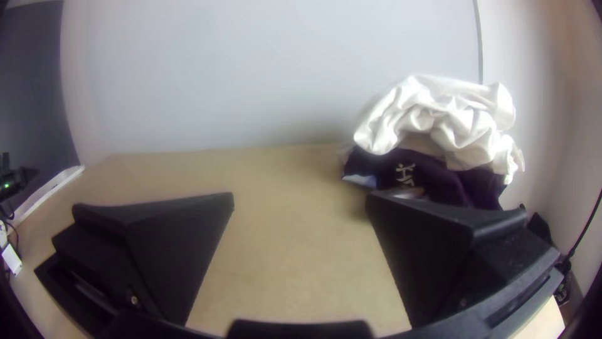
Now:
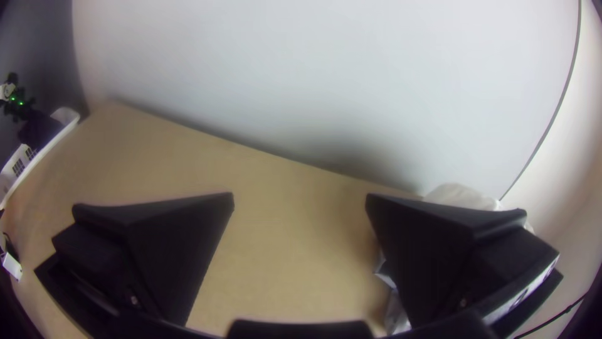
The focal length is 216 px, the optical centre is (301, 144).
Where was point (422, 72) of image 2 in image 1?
[343, 49]
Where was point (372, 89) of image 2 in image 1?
[311, 76]
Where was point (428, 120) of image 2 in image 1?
[366, 84]
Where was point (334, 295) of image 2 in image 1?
[313, 206]
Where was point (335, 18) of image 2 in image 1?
[268, 37]
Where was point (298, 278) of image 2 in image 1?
[276, 202]
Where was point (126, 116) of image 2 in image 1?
[128, 158]
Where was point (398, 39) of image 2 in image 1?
[315, 33]
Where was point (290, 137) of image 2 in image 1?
[264, 141]
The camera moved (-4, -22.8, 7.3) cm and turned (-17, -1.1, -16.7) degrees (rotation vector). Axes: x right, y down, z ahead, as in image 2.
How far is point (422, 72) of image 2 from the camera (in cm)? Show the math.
Same point in image 1: (343, 49)
Lens distortion: too large to triangulate
Depth ≈ 40.8 cm
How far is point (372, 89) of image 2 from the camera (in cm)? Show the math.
Same point in image 1: (311, 76)
Lens distortion: small
Corrected for the turn = (311, 76) rotated by (17, 1.1, 16.7) degrees = (349, 4)
Shift in y = 4 - 89 = -85 px
Pixels from centre = 4 - 144 = -140 px
Depth = (focal length × move down - pixels from centre × move ahead) / shift = (216 × (-22.8) - (-140) × 7.3) / (-85) = (-4924.8 - (-1022)) / (-85) = -3902.8 / (-85) = 45.9 cm
